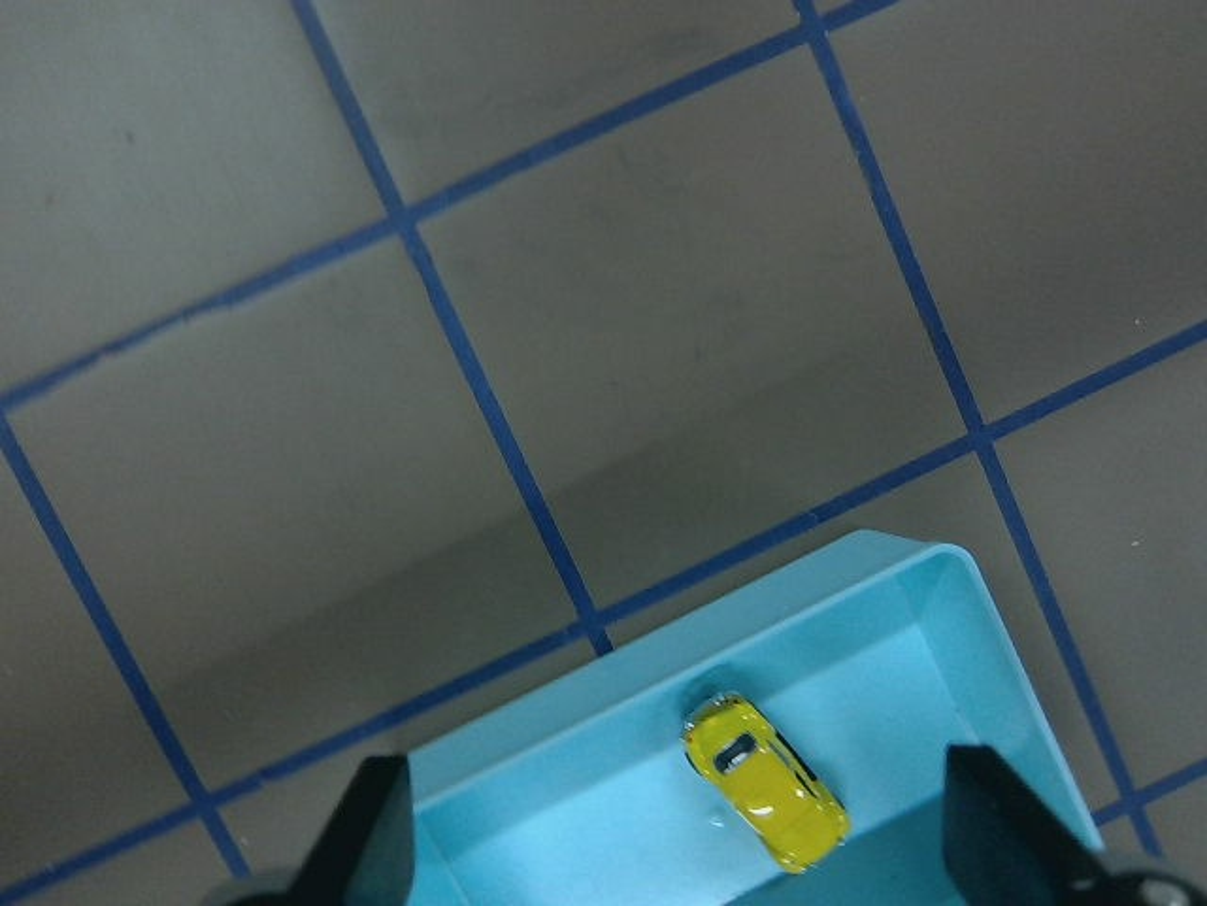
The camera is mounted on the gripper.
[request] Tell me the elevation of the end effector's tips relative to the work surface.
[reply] The drop is 0.321 m.
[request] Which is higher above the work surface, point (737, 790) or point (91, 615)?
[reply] It's point (737, 790).
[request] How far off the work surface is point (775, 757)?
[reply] It's 0.039 m up.
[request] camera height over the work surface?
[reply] It's 0.474 m up.
